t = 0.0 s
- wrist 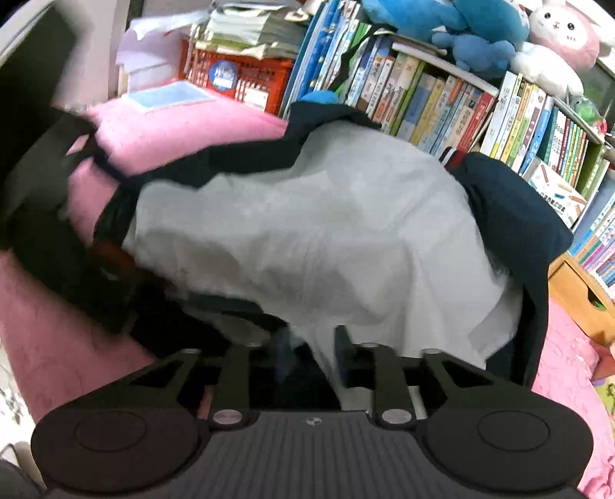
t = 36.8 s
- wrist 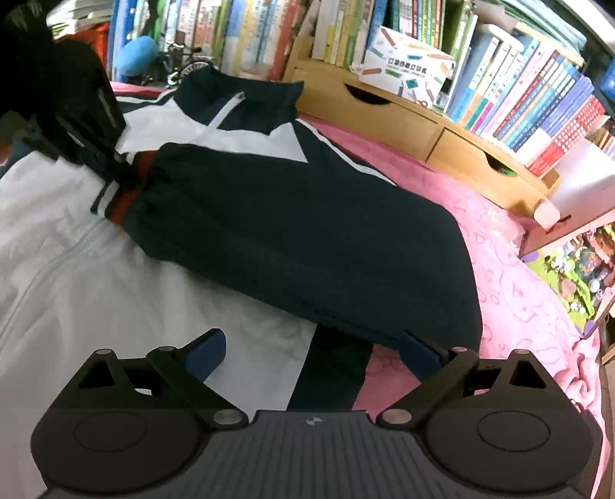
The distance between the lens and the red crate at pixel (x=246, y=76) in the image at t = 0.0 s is 20 inches.
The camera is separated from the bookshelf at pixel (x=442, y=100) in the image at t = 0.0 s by 16 inches.
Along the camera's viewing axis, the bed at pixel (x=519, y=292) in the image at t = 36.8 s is 12 inches out.
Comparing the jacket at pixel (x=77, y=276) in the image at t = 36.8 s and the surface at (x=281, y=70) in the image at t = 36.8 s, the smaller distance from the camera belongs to the jacket at pixel (x=77, y=276) in the image at t = 36.8 s.
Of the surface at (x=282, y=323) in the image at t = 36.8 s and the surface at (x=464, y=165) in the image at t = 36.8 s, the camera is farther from the surface at (x=464, y=165) in the image at t = 36.8 s.
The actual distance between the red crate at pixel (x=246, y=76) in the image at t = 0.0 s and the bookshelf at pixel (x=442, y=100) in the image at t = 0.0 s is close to 15 inches.
